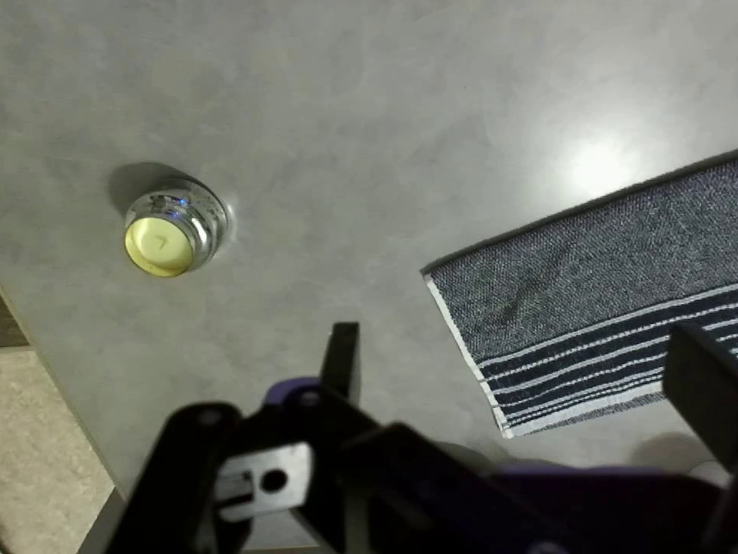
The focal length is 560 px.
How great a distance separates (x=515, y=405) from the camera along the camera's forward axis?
1.982 ft

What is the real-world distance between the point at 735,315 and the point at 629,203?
0.547ft

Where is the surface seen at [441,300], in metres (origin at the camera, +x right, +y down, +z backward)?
(0.071, 0.023, -0.542)

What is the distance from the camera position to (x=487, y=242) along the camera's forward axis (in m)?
0.522

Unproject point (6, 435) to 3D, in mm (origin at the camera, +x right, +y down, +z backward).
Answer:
(-1045, 459, -1722)

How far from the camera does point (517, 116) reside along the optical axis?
46.2 cm

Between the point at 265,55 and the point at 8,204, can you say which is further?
the point at 8,204

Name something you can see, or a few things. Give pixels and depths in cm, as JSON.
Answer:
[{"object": "towel", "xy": [649, 253], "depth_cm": 50.5}, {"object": "silver candle jar", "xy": [176, 227], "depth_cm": 48.0}]

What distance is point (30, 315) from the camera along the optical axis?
0.629 m

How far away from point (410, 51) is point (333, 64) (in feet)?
0.206

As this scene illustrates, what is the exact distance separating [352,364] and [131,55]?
0.439 metres

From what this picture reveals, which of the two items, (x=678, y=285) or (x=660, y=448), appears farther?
(x=660, y=448)

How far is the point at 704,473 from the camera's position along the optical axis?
0.629m

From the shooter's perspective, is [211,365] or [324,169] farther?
[211,365]

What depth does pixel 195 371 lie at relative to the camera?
0.642m

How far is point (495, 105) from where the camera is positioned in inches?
18.13

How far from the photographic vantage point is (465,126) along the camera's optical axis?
47.1 centimetres

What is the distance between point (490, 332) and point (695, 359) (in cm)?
41.9
